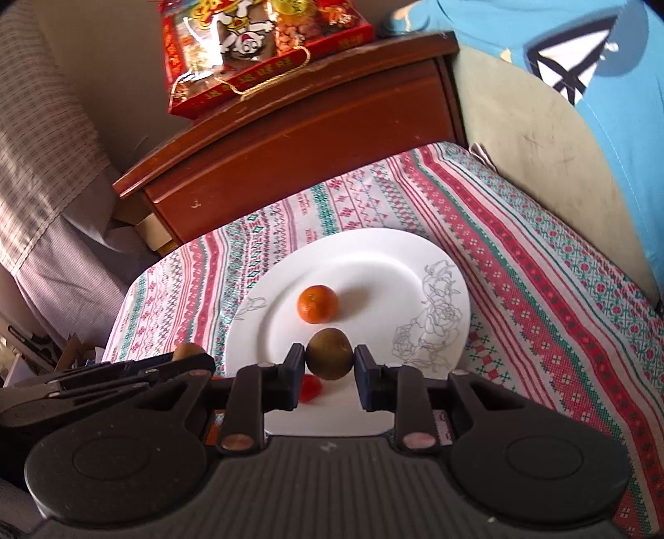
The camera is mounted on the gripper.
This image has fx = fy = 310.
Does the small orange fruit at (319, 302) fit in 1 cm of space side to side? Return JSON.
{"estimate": false}
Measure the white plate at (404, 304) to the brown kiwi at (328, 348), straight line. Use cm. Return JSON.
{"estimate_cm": 11.2}
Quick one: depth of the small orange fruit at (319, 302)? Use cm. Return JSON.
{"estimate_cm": 24.0}
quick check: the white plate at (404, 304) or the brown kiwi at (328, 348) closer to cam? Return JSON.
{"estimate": "brown kiwi"}
